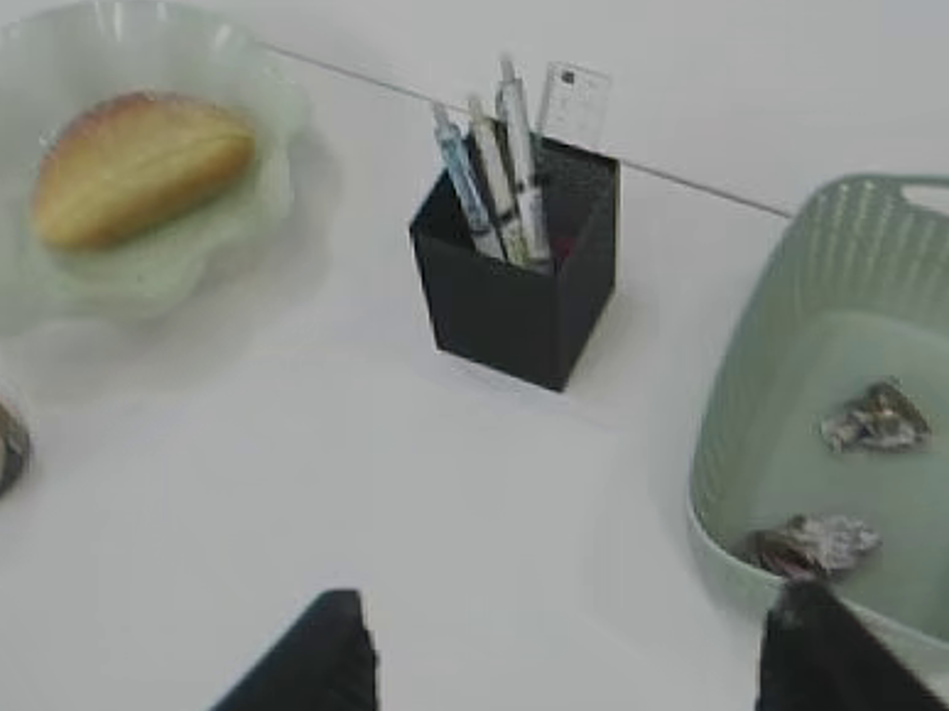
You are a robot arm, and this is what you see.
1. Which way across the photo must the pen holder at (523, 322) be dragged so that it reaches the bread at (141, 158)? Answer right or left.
Left.
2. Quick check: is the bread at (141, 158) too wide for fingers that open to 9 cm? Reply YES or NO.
NO.
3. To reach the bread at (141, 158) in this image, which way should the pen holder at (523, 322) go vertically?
Up.
